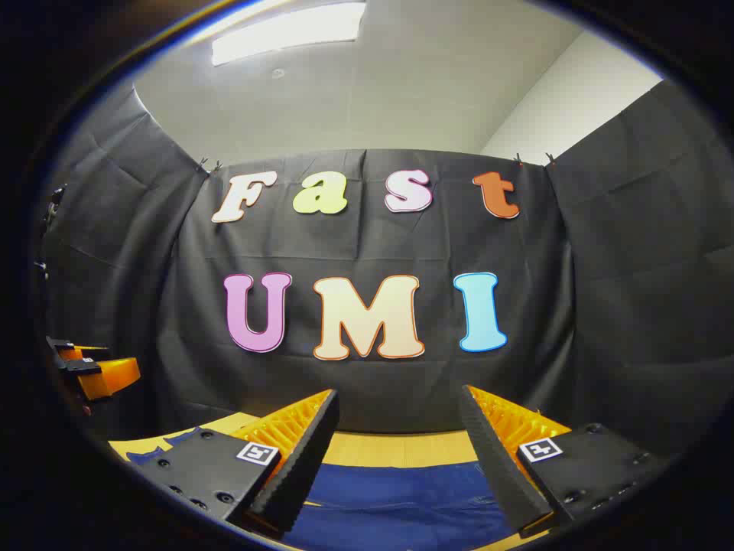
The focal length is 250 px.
How far away does the point at 592,359 sit from the point where this was shot? I need it in millimeters. Number only.
Answer:
574
Range to the point at 209,386? I need it in millimeters. Number only.
Answer:
722
What's the distance to the point at 443,132 from the camera position? I need it in millimeters. Number only.
Answer:
1742
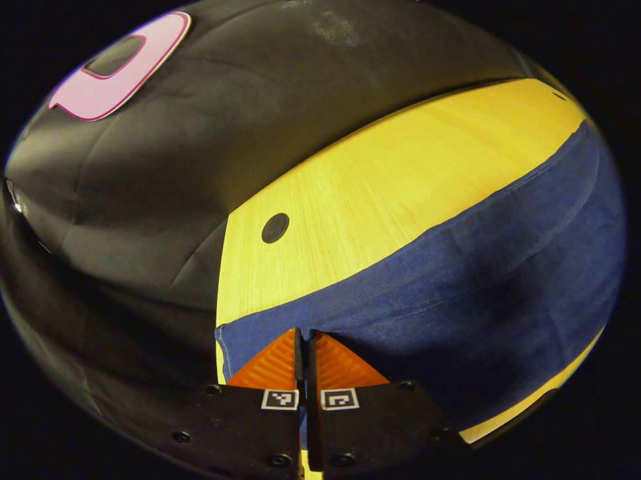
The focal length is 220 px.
How far away does the point at 377,110 sit from the point where this was shot? I need it in millimeters. Number only.
Answer:
318
Range to the point at 236,334? I need it in millimeters. Number only.
Answer:
228
What's the distance to the point at 455,174 from the camera position? I need it in millimeters. Number only.
Answer:
191
